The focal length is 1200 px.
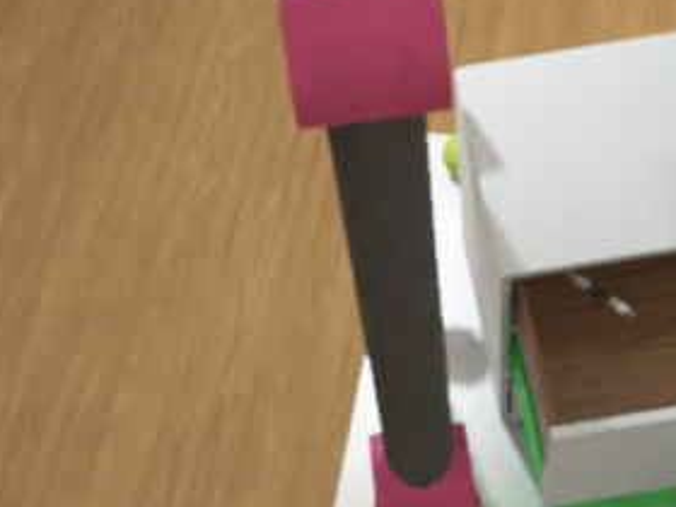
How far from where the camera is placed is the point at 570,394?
4.017 feet

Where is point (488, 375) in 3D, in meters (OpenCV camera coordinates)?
(0.190, 0.153, 1.498)

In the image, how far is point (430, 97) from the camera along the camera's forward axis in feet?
2.636

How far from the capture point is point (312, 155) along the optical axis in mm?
2905

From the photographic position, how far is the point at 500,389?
1.399m

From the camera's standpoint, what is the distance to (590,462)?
1159mm

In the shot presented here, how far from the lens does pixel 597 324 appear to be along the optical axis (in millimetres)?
1266

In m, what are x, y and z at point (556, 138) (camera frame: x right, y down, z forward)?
(0.232, -0.121, 1.276)

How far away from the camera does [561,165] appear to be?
1257 mm

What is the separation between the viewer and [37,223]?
2.885 m

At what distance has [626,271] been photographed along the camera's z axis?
129.8 cm
